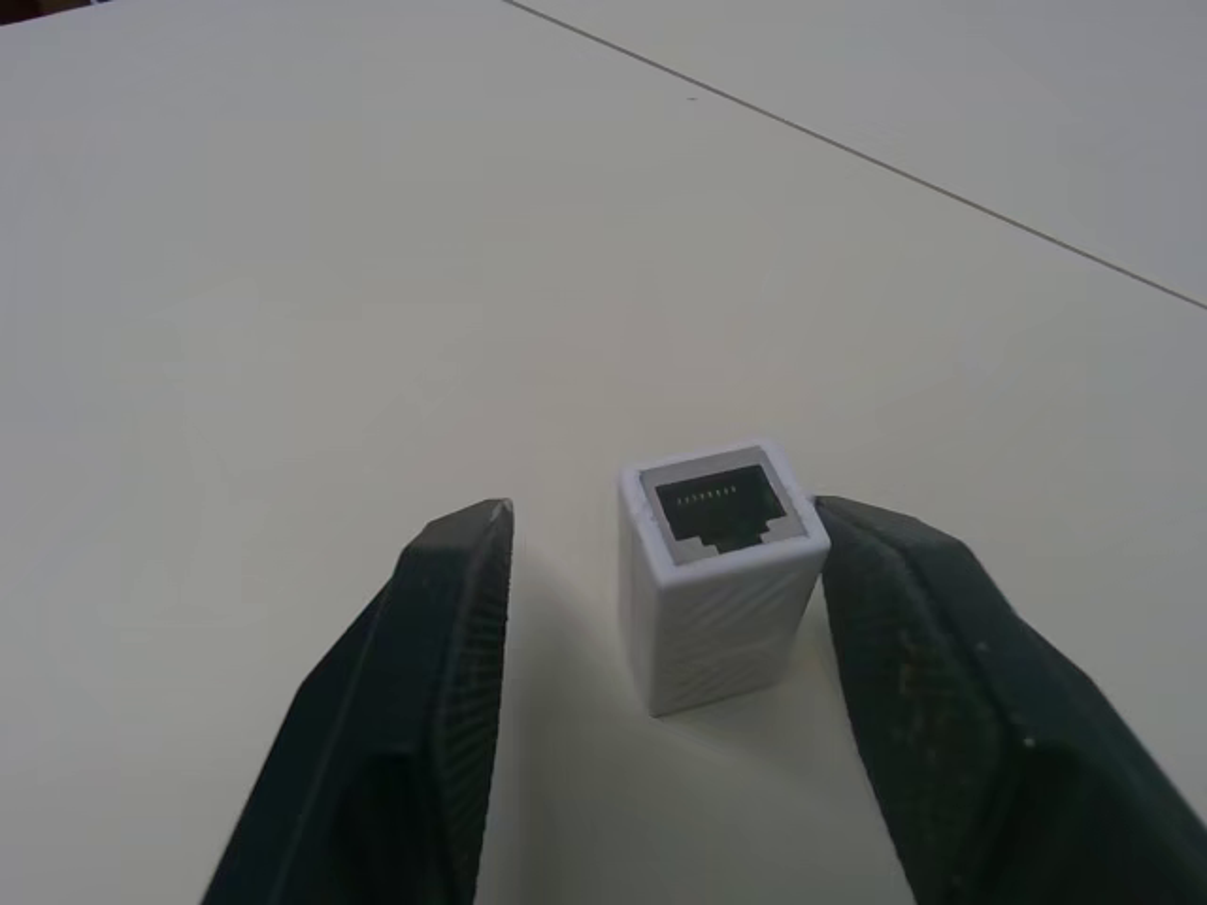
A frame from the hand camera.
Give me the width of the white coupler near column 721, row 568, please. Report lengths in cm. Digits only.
2.6
